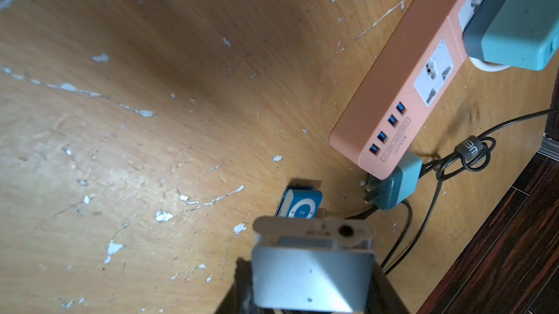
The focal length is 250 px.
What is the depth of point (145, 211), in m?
0.127
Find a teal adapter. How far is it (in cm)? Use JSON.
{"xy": [516, 30], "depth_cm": 14.7}
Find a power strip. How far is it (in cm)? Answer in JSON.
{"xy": [415, 68], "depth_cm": 15.5}
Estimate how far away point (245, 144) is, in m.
0.144
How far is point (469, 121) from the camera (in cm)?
30.8
